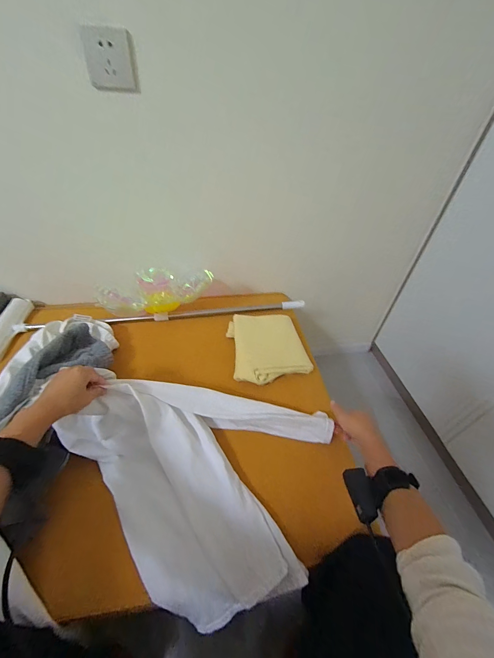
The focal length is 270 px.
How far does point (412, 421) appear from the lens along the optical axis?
107.2cm

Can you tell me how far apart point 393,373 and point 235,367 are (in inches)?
31.59

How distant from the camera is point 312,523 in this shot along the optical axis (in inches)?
19.39

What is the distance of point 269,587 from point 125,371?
52.5 cm

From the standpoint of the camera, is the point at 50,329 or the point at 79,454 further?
the point at 50,329

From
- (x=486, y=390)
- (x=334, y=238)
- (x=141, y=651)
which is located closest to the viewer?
(x=141, y=651)

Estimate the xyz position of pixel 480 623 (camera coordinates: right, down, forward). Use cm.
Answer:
(21.8, 27.5, 25.7)

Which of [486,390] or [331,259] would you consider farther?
[331,259]

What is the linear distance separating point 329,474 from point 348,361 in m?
0.82

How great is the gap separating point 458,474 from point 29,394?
122.0cm

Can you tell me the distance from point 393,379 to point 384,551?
2.746 ft

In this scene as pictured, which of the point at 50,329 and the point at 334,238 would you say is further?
the point at 334,238

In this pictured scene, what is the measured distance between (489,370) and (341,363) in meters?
0.57

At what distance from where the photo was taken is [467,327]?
2.846 feet

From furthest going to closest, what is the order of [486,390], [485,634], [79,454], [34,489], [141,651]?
[486,390], [141,651], [79,454], [34,489], [485,634]

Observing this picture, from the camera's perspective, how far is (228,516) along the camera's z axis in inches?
18.45

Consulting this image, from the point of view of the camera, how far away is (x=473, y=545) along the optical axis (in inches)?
34.18

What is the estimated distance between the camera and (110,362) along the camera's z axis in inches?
25.44

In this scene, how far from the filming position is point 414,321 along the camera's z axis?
107.2 cm

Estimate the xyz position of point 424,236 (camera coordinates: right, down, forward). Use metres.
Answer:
(0.589, -0.305, 0.910)

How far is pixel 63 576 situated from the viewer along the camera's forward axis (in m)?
0.42

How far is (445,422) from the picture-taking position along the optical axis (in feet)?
3.06

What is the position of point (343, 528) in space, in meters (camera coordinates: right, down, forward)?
(0.169, 0.350, 0.482)
